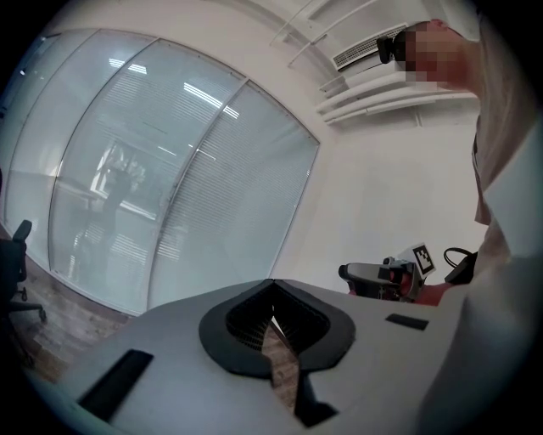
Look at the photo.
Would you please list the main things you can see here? I can see glass panels, part of a dark chair, a wooden-looking floor, white walls, a ceiling vent, a person wearing a dark headset or glasses, a handheld device with a black-and-white marker, and a grey and black gripper.
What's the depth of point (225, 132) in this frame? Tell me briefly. Looks like 91.0 cm.
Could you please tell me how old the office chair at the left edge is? I'm sorry, but the chair's age can't be told from the photo.
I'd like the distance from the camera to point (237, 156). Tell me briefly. Roughly 100.2 cm.
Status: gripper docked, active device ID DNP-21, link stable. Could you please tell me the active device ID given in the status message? DNP-21
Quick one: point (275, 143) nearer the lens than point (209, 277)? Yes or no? No
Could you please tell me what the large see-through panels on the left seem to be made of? Glass, it seems.
